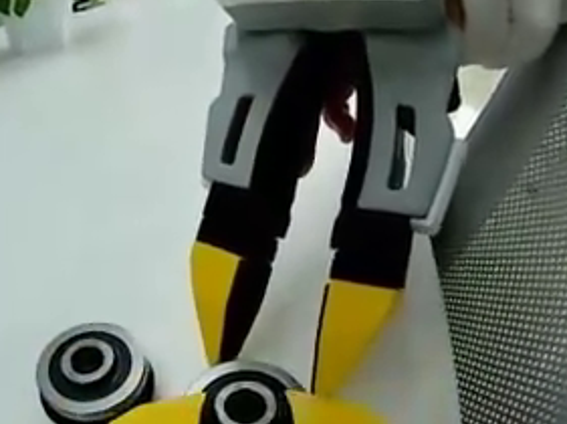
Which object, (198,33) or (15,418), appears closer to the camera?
(15,418)

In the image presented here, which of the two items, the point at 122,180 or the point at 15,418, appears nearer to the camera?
the point at 15,418

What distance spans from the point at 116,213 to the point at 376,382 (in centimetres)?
17.5

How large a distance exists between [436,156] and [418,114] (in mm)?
14

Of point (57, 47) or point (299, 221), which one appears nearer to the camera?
point (299, 221)

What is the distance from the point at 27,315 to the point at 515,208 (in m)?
0.251

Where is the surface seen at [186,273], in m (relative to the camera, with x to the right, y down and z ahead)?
(-0.047, 0.030, 0.202)

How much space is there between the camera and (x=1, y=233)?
0.221m

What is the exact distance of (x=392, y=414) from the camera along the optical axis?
0.141 meters

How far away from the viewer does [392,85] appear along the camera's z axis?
0.129 m

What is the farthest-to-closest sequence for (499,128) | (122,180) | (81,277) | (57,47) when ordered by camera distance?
(57,47), (122,180), (499,128), (81,277)

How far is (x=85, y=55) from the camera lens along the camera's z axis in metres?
0.596

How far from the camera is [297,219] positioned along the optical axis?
0.794 feet

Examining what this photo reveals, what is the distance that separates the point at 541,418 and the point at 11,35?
90.1 centimetres

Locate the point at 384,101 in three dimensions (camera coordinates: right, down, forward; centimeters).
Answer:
(3.2, -3.5, 13.0)

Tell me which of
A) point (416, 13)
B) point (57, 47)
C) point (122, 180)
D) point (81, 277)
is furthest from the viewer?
point (57, 47)

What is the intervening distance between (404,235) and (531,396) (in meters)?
0.100

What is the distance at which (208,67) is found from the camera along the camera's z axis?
0.501 m

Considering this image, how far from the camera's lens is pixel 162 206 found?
9.83 inches

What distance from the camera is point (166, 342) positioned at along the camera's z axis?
0.167 m

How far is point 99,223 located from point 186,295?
8.2cm

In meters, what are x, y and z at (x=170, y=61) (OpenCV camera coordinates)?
(-0.150, -0.201, 0.534)

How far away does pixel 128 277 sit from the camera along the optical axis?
19.8cm
